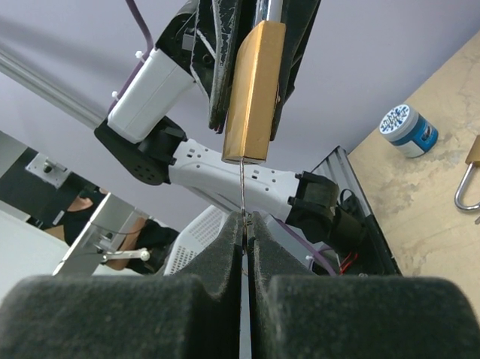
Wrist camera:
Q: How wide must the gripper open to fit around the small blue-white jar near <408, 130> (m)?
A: 0.061 meters
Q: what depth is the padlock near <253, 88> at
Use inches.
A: 4.5 inches
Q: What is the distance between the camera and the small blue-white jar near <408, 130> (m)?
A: 0.514 meters
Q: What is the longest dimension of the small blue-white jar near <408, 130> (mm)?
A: 90 millimeters
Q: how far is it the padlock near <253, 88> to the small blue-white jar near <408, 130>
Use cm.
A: 47.4 centimeters
